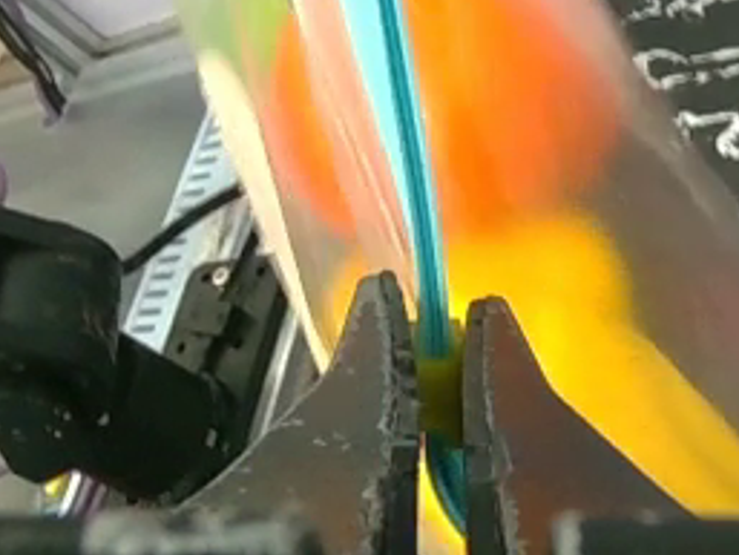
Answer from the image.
depth of the spot at pixel (648, 18) relative to the spot at pixel (7, 349), how much more
Answer in cm. Number only. -> 7.8
Checking: how far is the spot at pixel (208, 133) from my camera right now? Answer in cm. Number only. -> 68.3
ok so the spot at pixel (38, 381) and the spot at pixel (199, 467), which one is further away from the camera in this shot -> spot at pixel (199, 467)
Can you estimate how far the spot at pixel (7, 349) is from the spot at pixel (648, 18)? Answer in cm. Number only. -> 31.3
Estimate the camera's range to the spot at pixel (694, 142). Answer in cm. Number only. -> 46.3
For this image, determine the depth of the spot at pixel (202, 478). Answer in cm. Number only. -> 52.6
Please give distance of the spot at pixel (199, 467) from the spot at pixel (38, 381). Answer in cm. Number only. -> 10.1
Next, the distance between the spot at pixel (694, 142) and the spot at pixel (202, 478). Answer in cm. Number only. -> 26.5
